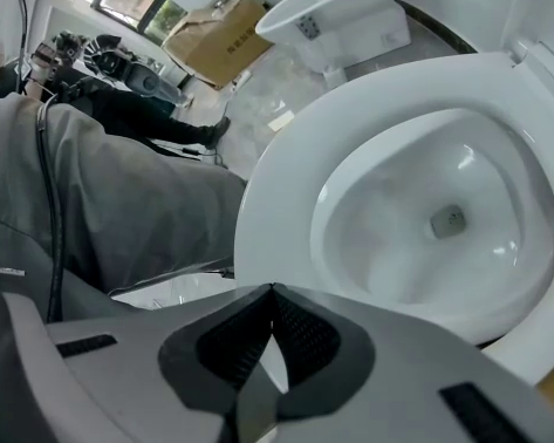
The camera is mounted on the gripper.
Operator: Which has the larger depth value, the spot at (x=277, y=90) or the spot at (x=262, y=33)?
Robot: Given the spot at (x=277, y=90) and the spot at (x=262, y=33), the farther one from the lens is the spot at (x=277, y=90).
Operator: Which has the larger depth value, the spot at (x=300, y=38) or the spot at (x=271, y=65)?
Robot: Given the spot at (x=300, y=38) and the spot at (x=271, y=65), the farther one from the lens is the spot at (x=271, y=65).
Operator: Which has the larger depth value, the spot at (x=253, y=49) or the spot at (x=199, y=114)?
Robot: Given the spot at (x=253, y=49) and the spot at (x=199, y=114), the farther one from the lens is the spot at (x=199, y=114).
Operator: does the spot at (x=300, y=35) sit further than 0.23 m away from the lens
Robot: Yes.
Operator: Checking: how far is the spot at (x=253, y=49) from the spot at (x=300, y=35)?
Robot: The estimated distance from the spot at (x=300, y=35) to the spot at (x=253, y=49) is 0.86 m.
